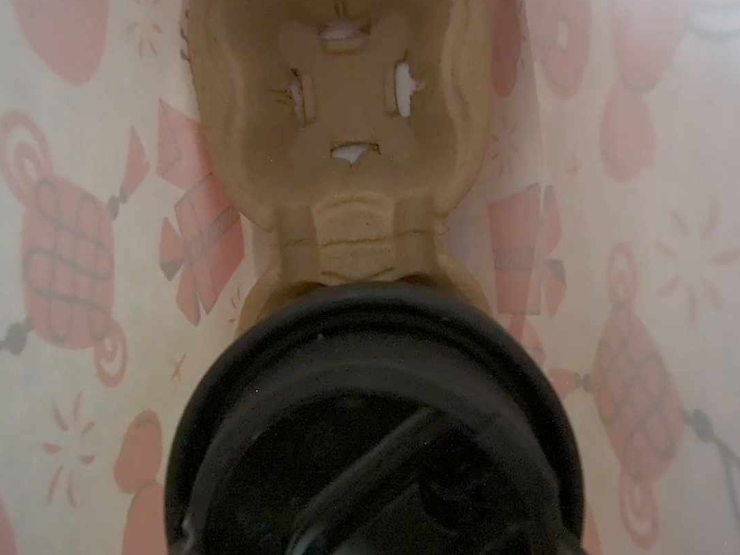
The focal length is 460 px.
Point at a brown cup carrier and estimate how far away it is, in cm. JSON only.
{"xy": [335, 7], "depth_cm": 17.3}
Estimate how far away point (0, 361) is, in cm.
8.5
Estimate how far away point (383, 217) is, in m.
0.178
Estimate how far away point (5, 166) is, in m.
0.087
